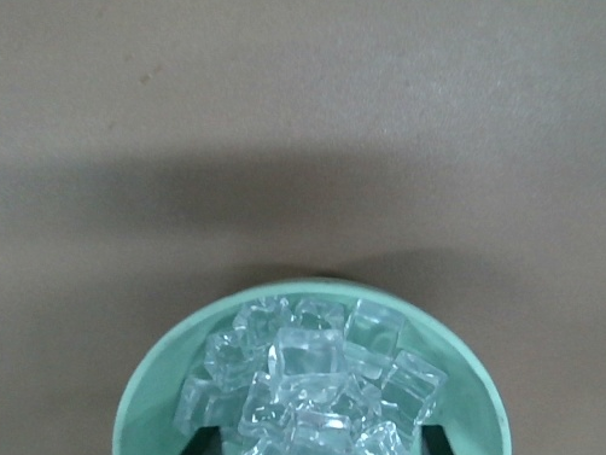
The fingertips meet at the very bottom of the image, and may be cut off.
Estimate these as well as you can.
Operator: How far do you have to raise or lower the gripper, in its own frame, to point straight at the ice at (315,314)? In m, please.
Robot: You'd move 0.044 meters up.
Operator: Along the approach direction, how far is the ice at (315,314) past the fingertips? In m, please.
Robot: 0.011 meters in the pointing direction.
